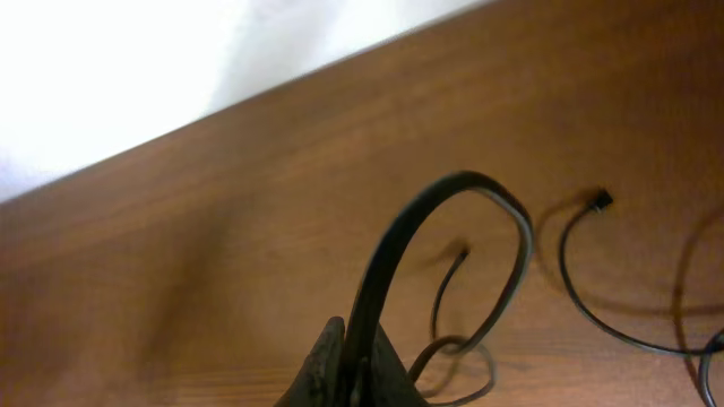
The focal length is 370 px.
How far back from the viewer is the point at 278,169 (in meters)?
0.517

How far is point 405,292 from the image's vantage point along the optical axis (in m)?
0.415

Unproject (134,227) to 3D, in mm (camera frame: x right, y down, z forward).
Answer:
(-366, 41, 595)

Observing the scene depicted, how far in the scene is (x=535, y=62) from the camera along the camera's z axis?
0.422 m

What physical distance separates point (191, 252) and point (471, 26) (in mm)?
494

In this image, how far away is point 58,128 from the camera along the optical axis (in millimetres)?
558

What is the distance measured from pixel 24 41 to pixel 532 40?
57.7 centimetres

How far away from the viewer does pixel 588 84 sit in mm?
396

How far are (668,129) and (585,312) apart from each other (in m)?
0.200

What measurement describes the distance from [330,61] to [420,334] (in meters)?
0.381

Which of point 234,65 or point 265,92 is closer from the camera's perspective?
point 234,65

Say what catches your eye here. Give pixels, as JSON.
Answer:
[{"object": "strand", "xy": [454, 179]}]

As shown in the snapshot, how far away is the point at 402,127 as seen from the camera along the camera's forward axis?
46.3 centimetres

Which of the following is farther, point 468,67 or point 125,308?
point 125,308

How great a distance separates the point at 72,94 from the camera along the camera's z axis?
49.5 cm

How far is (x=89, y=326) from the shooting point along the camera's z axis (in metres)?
0.579

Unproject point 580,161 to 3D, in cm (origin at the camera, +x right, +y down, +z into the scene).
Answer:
(23.2, -4.3, 38.1)
